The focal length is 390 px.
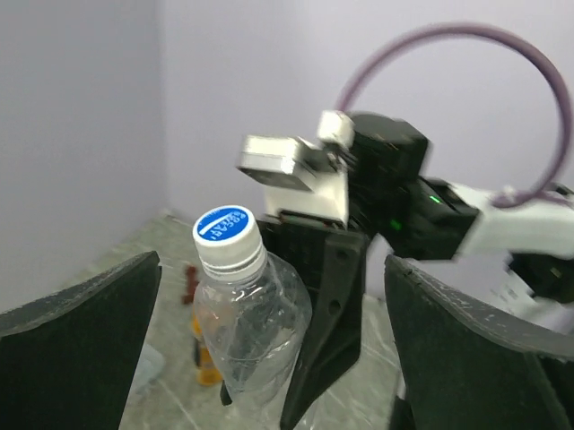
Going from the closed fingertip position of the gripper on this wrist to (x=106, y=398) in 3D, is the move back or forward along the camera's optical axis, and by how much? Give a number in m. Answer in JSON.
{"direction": "back", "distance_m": 0.044}

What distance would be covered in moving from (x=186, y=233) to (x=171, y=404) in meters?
0.463

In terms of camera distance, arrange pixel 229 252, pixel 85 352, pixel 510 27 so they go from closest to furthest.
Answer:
pixel 85 352, pixel 229 252, pixel 510 27

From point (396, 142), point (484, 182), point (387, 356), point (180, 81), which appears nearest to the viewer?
point (396, 142)

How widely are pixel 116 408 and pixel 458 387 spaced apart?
94mm

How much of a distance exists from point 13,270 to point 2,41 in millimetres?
390

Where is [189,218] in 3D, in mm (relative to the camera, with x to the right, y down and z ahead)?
(-271, 9, 1079)

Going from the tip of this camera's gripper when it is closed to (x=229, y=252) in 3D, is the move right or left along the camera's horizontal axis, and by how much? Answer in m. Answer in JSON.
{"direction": "left", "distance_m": 0.020}

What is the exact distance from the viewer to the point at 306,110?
0.805 m

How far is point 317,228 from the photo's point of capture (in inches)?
10.01

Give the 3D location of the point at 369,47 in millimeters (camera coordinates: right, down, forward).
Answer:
(149, -304, 702)

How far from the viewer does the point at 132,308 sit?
0.123 meters

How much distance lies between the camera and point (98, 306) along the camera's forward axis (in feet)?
0.330

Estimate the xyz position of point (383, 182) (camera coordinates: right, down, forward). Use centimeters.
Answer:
(7.6, -2.6, 30.6)

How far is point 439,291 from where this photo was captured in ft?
0.336

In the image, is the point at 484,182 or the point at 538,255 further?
the point at 484,182

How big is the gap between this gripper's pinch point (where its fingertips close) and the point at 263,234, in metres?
0.118

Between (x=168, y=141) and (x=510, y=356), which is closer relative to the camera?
(x=510, y=356)

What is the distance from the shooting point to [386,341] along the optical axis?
0.814 metres

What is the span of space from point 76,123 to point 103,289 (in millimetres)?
733

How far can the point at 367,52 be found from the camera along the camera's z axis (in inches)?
27.82

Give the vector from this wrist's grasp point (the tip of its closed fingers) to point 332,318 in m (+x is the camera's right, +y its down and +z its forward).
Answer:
(0.034, 0.046, 0.091)

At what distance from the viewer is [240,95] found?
847 mm

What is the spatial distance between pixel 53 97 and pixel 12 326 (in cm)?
71.3

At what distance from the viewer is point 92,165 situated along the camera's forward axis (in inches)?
31.15

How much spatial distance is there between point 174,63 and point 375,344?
757mm

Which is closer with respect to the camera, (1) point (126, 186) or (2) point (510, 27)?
(2) point (510, 27)
